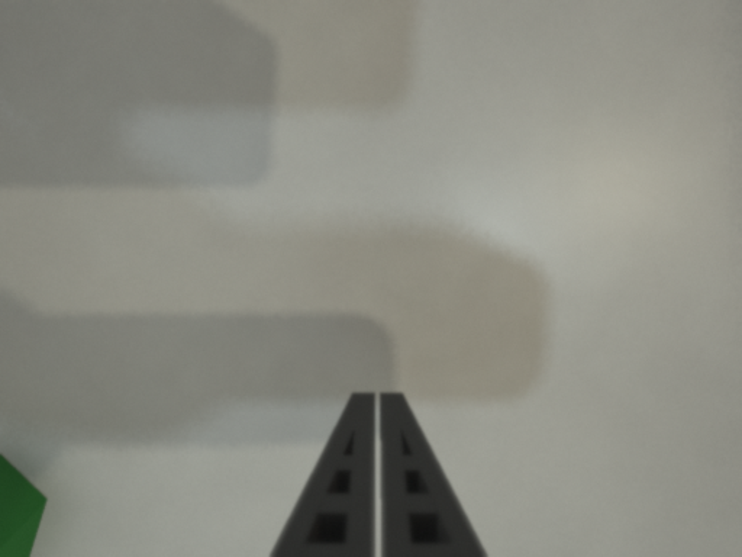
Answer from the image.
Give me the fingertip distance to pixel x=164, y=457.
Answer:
6 cm
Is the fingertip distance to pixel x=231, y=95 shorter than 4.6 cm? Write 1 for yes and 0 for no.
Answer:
0
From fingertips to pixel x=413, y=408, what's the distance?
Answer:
2 cm
